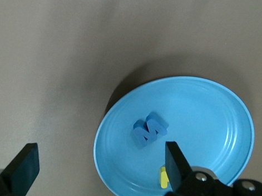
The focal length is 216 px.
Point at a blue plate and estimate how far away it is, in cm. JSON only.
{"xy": [204, 110], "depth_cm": 27.0}
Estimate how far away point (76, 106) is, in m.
0.266
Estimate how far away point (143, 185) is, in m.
0.300
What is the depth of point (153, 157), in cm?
29.1
